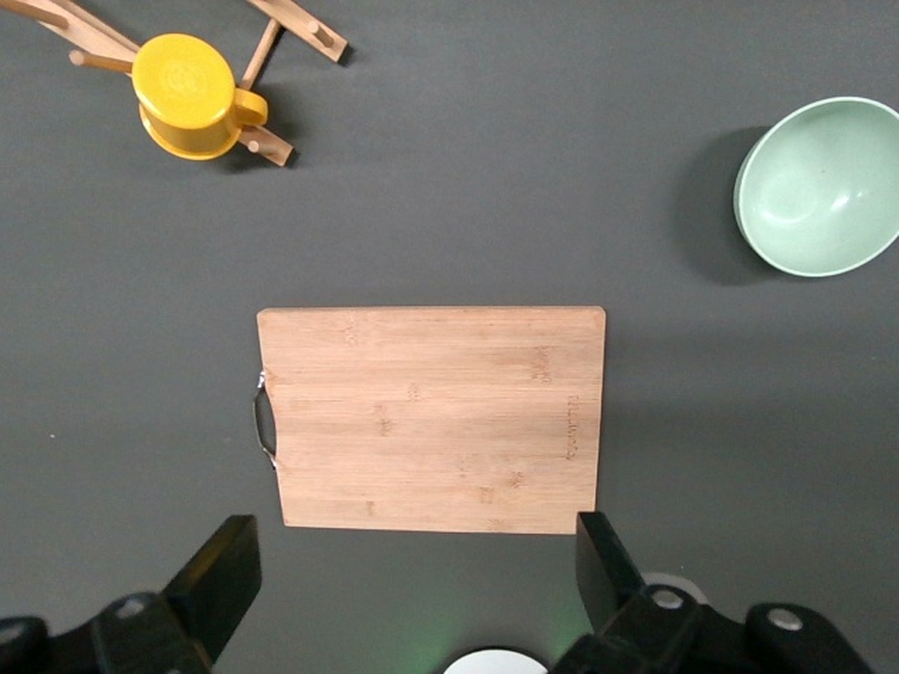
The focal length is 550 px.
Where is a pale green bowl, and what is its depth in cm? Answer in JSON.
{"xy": [816, 193], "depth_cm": 45.9}
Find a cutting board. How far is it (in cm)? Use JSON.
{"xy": [436, 417], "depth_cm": 53.8}
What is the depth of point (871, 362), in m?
0.505
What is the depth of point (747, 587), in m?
0.578
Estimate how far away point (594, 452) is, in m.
0.536
